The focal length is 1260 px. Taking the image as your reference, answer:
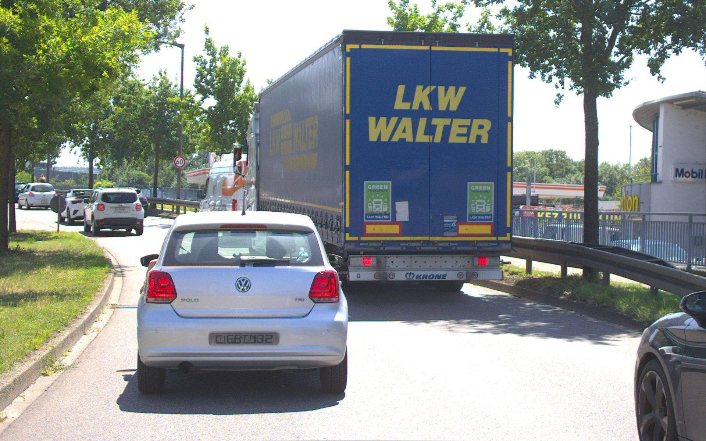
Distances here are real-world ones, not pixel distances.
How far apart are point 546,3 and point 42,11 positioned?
26.6 ft

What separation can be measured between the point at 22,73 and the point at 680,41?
10.00 meters

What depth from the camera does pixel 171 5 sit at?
27706 mm

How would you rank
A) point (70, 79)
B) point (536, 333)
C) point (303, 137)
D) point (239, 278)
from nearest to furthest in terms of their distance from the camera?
point (239, 278) → point (536, 333) → point (70, 79) → point (303, 137)

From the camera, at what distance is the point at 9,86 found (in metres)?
18.0

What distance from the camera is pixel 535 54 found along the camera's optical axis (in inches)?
837

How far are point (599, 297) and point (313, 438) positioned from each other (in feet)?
32.2

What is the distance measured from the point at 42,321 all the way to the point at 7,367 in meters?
3.69

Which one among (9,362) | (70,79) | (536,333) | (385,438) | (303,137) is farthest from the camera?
(303,137)

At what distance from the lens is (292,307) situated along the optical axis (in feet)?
31.1

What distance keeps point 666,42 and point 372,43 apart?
15.6 feet

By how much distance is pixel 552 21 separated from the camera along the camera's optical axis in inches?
821

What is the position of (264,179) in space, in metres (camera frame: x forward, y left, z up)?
(32.52, 2.23, 0.93)

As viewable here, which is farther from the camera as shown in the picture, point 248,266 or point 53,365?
point 53,365

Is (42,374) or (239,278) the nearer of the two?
(239,278)

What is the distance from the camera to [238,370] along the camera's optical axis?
937 centimetres

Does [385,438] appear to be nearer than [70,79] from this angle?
Yes

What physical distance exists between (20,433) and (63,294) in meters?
9.91

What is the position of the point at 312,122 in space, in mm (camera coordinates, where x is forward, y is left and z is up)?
(23391, 715, 1731)

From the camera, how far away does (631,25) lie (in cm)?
1906

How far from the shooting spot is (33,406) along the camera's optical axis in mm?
9431

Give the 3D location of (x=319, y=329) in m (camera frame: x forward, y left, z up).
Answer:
(9.43, 0.24, -0.85)

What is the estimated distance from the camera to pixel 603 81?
19.8 metres
